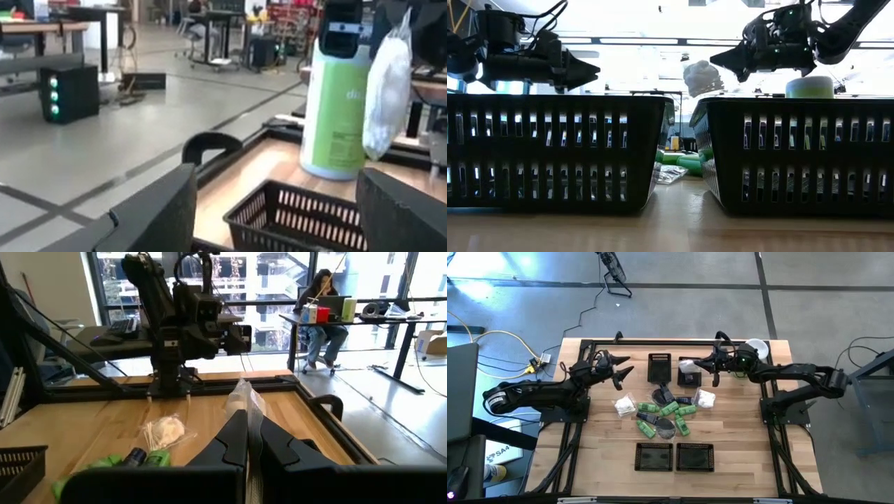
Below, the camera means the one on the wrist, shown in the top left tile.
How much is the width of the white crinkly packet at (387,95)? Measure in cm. 3.3cm, roughly.
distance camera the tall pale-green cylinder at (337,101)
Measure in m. 0.577m from the camera.
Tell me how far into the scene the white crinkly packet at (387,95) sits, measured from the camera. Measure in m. Around 0.283m.
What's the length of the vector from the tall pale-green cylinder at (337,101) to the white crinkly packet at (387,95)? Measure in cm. Close to 29.7cm.
